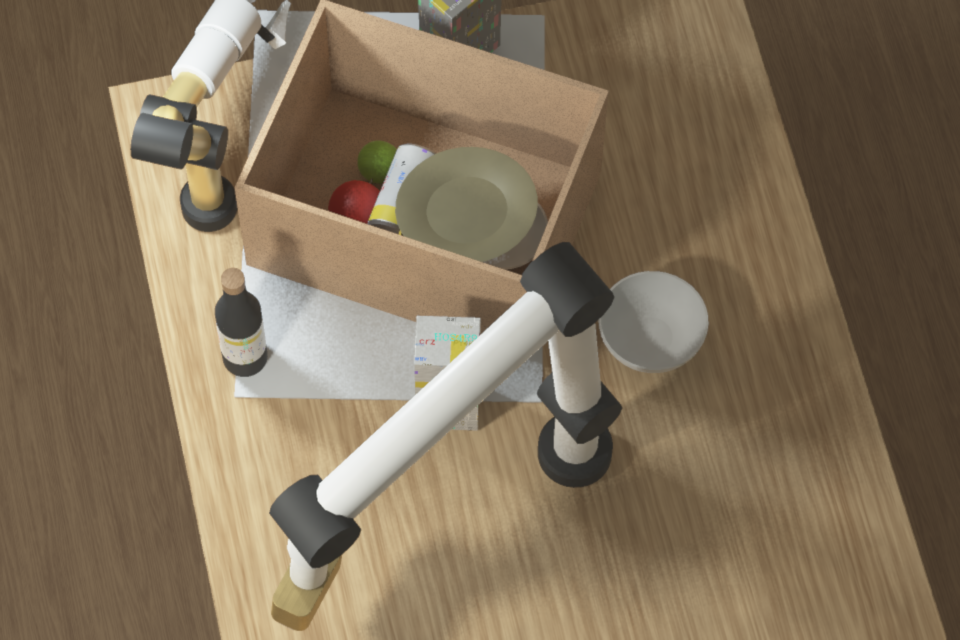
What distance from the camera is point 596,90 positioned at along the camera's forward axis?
12.345 ft

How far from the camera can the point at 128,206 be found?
4.808 m

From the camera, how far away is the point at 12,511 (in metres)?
4.571

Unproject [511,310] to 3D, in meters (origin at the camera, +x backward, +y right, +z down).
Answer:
(-3.296, 0.036, -0.011)

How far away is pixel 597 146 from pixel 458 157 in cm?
18.4

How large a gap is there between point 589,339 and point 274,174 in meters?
0.643

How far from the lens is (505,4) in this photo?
4.983m

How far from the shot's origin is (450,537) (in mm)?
3731

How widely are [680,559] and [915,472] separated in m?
0.992

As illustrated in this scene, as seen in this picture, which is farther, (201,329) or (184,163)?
(201,329)

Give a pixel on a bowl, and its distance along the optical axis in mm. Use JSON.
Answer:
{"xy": [654, 322], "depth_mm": 3861}

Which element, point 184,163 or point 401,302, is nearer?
point 184,163

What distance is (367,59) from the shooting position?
3900 millimetres

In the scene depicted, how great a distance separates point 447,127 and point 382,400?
0.416 meters

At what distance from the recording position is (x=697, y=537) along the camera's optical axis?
3733 mm

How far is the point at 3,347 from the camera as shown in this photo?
4.695m

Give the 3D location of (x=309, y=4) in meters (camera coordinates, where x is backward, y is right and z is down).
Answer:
(-4.980, -0.292, -0.541)
